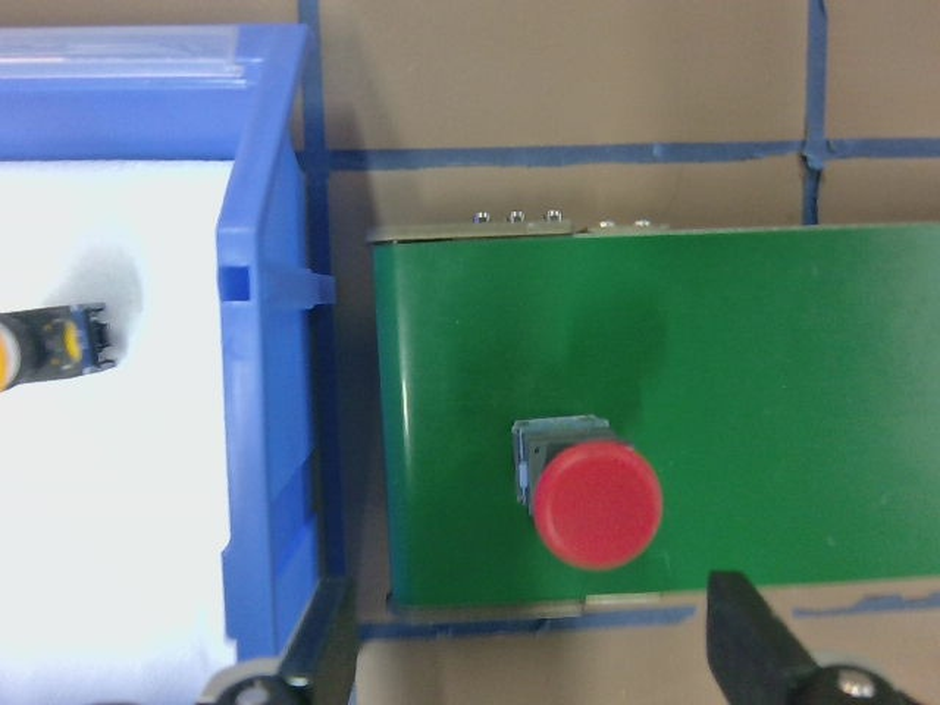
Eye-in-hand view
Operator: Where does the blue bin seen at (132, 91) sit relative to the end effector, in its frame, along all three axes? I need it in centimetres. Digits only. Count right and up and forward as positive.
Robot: (-14.3, +14.6, +11.5)
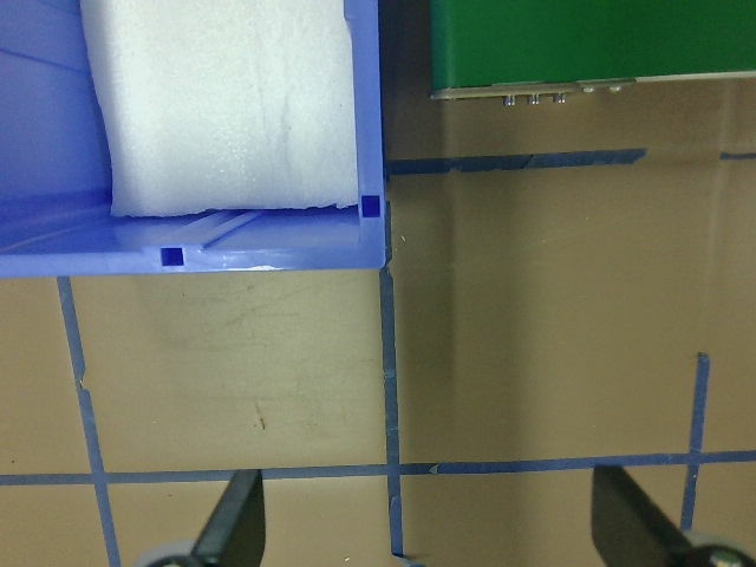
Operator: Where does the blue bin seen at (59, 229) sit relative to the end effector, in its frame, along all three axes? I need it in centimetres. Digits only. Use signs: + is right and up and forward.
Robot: (-19.8, +7.2, +16.0)
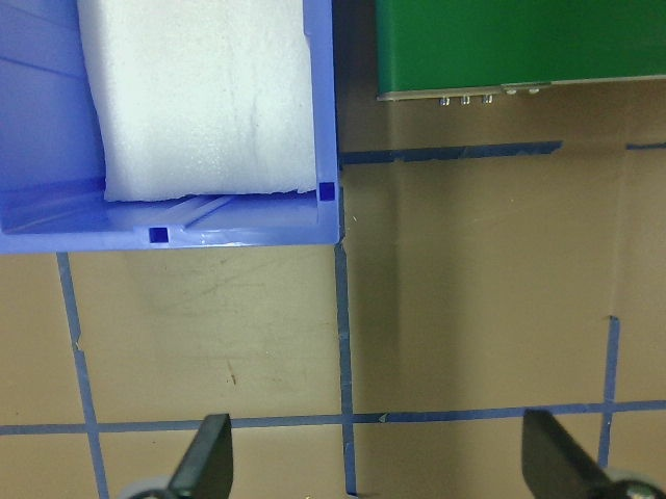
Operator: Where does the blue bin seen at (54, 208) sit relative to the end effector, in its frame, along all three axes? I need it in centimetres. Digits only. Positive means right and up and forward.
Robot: (-19.9, +6.8, +16.5)
